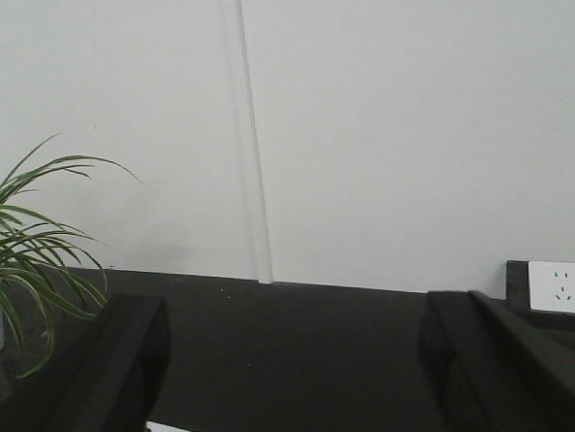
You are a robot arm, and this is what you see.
What's the range from the camera to pixel (135, 404)?
a. 137mm
b. 89mm

b.

Between pixel (189, 369) and pixel (67, 178), which is further from where the shot was taken?
a. pixel (67, 178)
b. pixel (189, 369)

a.

Of the two, pixel (107, 153) and pixel (479, 273), which is closest to the camera?
a. pixel (107, 153)
b. pixel (479, 273)

b.

If you stretched a string from pixel (135, 404) straight to pixel (79, 422), how long would it be?

17mm

